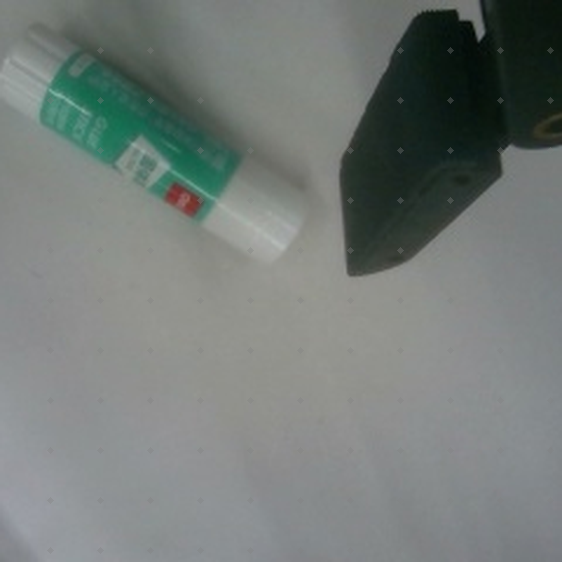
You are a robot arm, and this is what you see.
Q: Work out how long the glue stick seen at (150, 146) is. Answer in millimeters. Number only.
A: 95
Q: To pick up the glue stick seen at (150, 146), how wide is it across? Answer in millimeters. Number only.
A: 24
